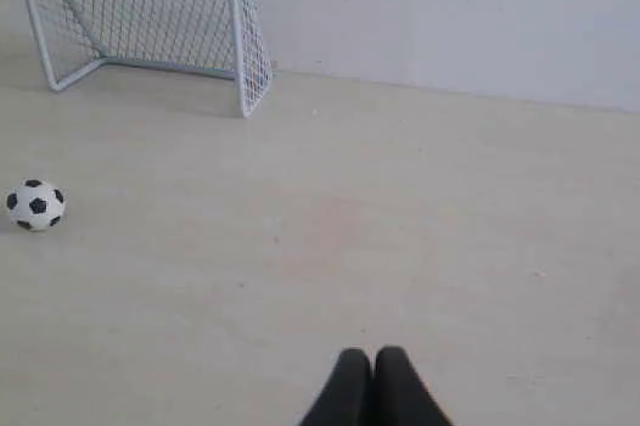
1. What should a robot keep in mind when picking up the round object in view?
Open the fingers wide enough to go around it and grip it evenly on opposite sides so that it doesn't roll away.
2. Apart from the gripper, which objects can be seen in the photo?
A toy soccer ball and a small goal with a net
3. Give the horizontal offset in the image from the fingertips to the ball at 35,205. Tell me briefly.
Measured sideways from the fingers, the position of the ball at 35,205 is 22.5 centimetres left.
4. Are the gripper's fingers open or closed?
Closed, or very nearly so
